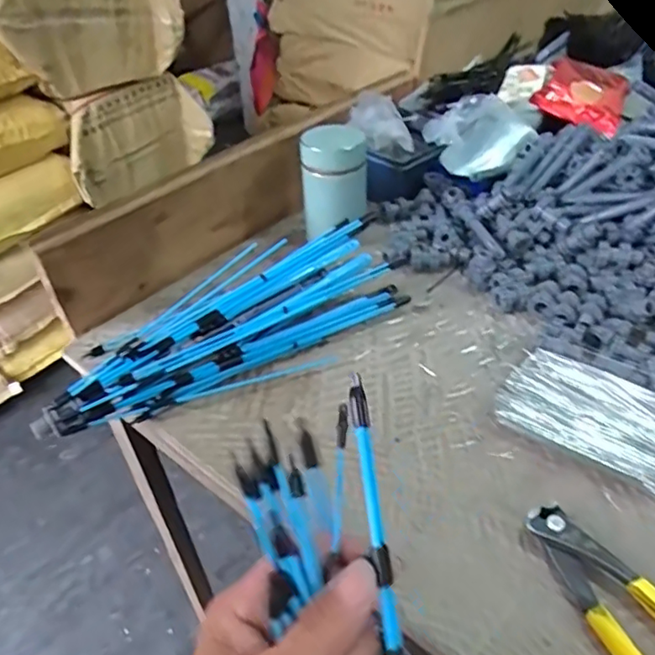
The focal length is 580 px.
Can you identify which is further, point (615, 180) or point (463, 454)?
point (615, 180)

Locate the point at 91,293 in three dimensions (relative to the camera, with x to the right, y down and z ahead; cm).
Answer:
(-21.5, -3.1, 52.6)

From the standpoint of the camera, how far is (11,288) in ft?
4.460

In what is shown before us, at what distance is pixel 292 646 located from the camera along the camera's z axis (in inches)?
8.31

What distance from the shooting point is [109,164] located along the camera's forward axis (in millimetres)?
1533

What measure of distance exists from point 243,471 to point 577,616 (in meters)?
0.221

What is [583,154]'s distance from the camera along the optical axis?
23.26 inches

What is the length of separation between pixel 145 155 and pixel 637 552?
1544 millimetres

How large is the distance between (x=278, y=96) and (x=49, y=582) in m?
1.810

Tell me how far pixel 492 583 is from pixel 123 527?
105.5 centimetres

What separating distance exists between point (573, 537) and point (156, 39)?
1432 millimetres

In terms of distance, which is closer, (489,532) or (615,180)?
(489,532)

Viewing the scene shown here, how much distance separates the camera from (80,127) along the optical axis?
1393mm

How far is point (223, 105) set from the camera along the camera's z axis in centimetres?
262.1

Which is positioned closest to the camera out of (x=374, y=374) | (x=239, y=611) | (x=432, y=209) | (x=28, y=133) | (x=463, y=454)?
(x=239, y=611)

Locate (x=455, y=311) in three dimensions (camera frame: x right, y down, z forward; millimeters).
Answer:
(118, -15, 532)

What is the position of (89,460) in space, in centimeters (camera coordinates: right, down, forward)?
(-56.8, 31.8, 138.1)

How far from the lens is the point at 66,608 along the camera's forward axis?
1.094 metres

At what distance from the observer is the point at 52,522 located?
1193 mm

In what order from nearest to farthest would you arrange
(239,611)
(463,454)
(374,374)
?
1. (239,611)
2. (463,454)
3. (374,374)

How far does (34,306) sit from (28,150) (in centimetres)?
36.5

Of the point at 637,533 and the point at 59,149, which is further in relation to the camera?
the point at 59,149

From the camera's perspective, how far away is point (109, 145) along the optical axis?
58.50 inches
